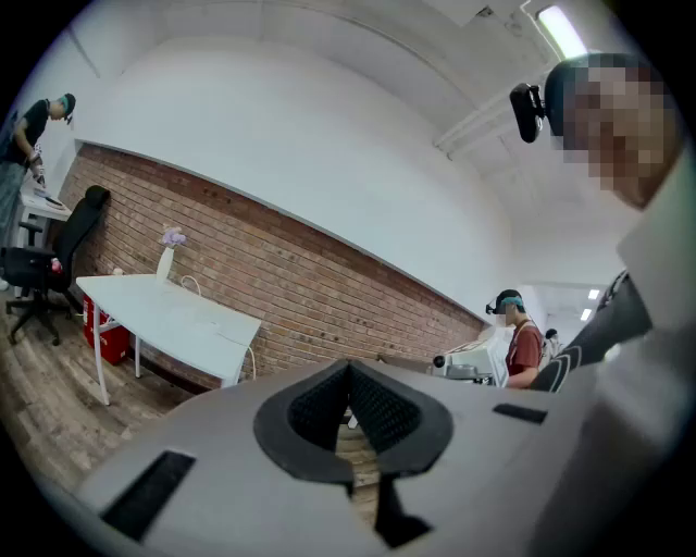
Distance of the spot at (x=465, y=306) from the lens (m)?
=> 1.455 metres
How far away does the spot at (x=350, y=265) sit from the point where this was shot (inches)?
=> 46.3 inches
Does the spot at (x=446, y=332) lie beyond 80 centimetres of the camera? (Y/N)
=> Y
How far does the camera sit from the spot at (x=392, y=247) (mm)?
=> 1124 millimetres
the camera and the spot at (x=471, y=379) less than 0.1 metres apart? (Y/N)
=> N
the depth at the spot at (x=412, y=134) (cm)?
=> 118.5 centimetres
